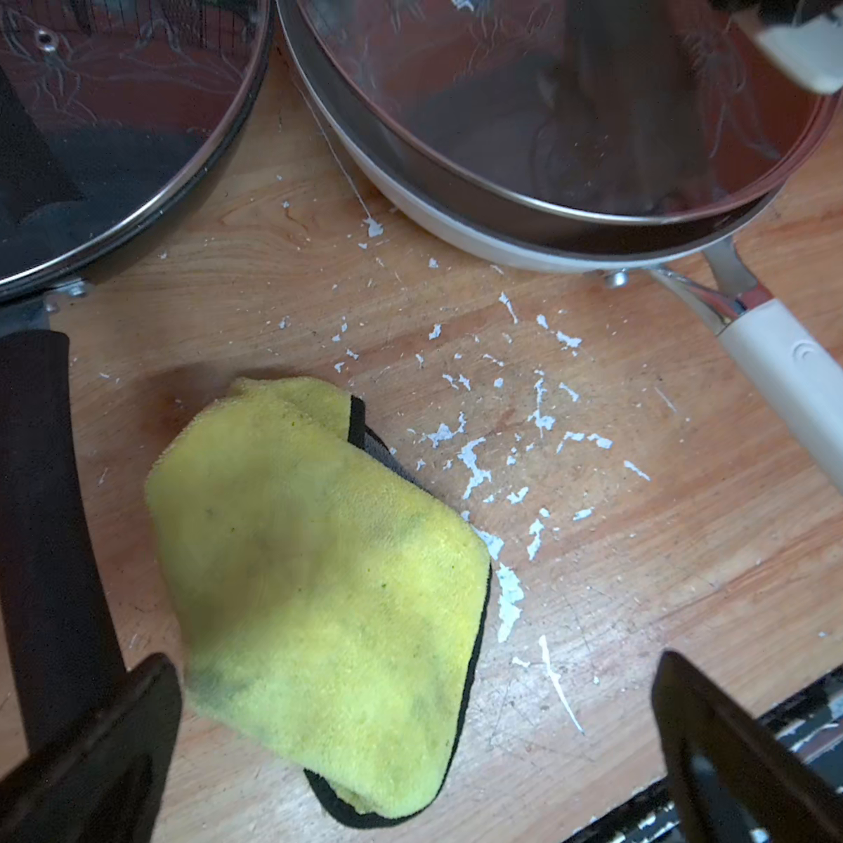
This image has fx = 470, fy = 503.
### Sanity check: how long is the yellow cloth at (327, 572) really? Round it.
Roughly 18 centimetres

